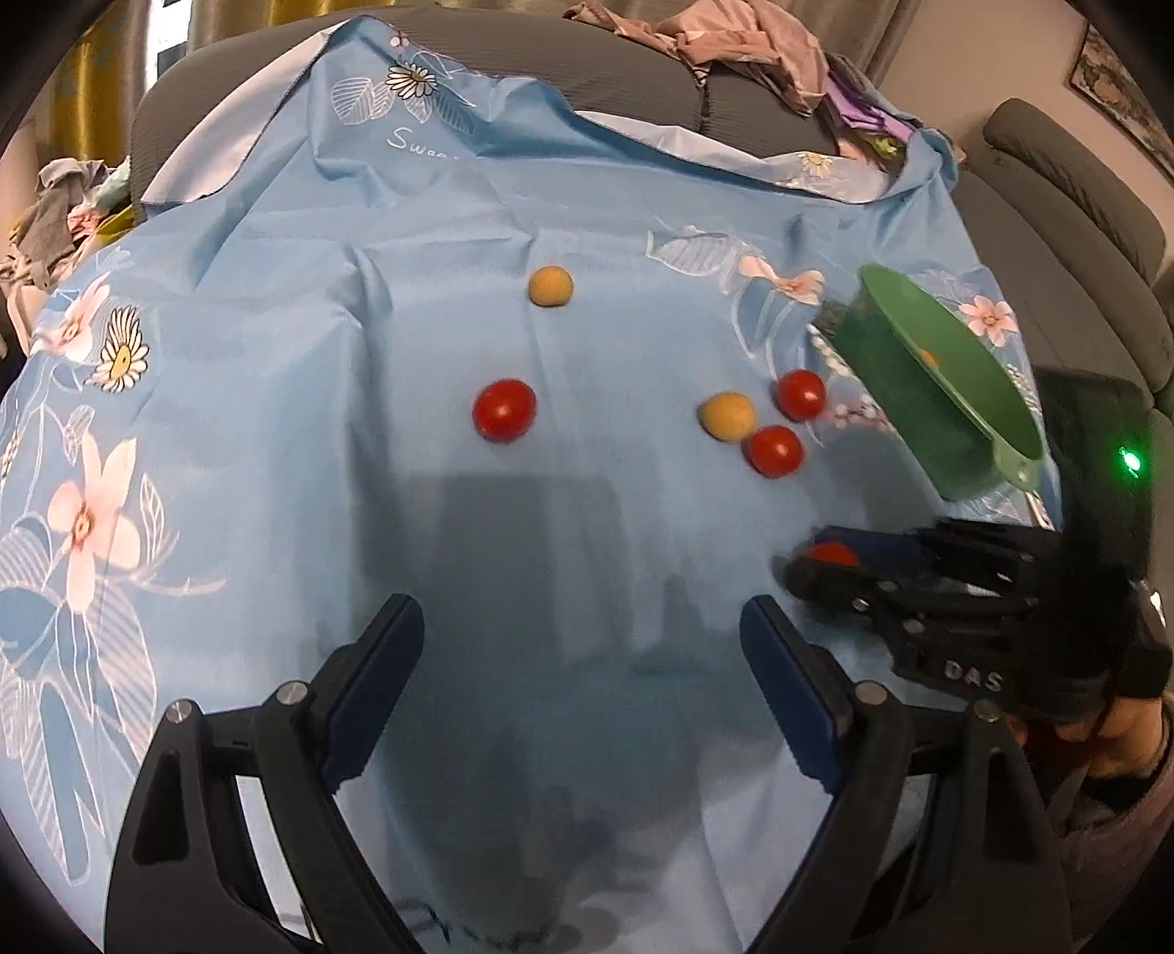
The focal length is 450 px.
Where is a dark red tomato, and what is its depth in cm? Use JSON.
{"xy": [507, 405], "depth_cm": 18.1}
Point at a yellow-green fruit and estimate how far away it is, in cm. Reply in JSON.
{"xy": [727, 415], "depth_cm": 21.2}
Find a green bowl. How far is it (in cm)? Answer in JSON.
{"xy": [952, 402], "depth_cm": 18.8}
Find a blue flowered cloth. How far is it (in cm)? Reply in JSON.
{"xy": [242, 448], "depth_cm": 15.1}
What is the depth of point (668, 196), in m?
0.41
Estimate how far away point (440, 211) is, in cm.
24.5
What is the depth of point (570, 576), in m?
0.16
